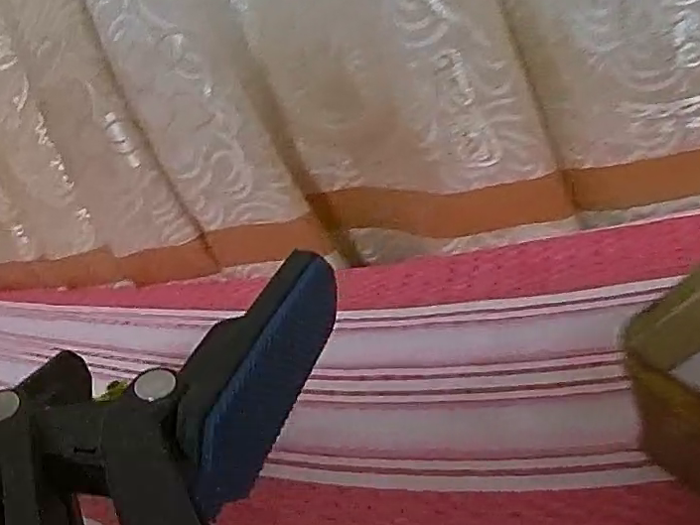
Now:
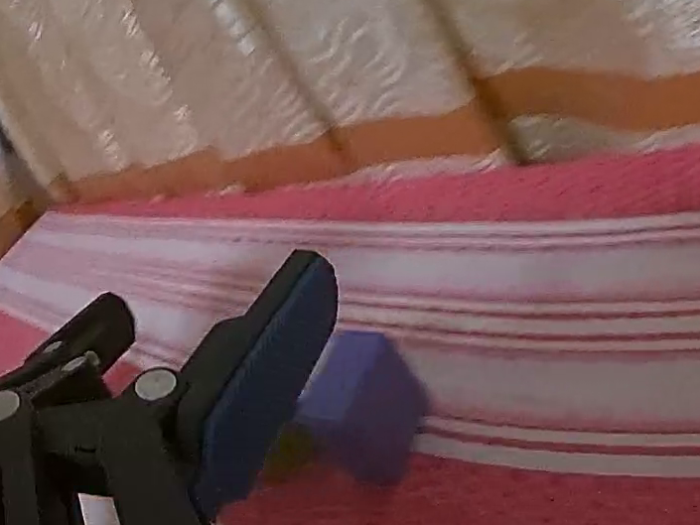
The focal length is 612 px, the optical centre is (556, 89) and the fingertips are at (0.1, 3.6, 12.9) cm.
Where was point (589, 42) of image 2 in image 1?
[396, 166]
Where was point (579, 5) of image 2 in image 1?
[385, 136]
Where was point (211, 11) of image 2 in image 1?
[106, 130]
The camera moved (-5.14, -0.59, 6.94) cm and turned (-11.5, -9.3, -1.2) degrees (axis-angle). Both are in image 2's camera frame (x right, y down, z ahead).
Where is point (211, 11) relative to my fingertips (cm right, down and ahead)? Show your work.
In image 1: (106, 130)
Lens distortion: too large to triangulate
Estimated depth ≈ 28.5 cm
Right of the camera ≈ -18.2 cm
Down from the camera ≈ -4.1 cm
Offset = (right, down, depth) - fingertips = (-18.2, -4.1, 28.5) - (0.1, 3.6, 12.9) = (-18.3, -7.7, 15.6) cm
Between the fingers? no
